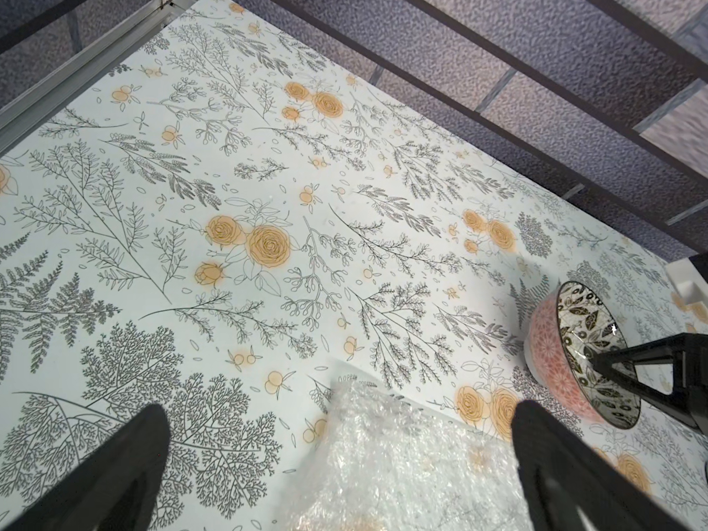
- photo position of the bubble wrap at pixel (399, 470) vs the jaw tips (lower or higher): lower
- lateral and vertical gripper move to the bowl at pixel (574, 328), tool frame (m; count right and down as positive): [0.234, 0.161]
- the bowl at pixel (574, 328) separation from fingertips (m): 0.349
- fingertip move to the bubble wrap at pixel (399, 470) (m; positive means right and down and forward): [0.047, 0.187, 0.091]
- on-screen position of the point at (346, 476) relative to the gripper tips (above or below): below
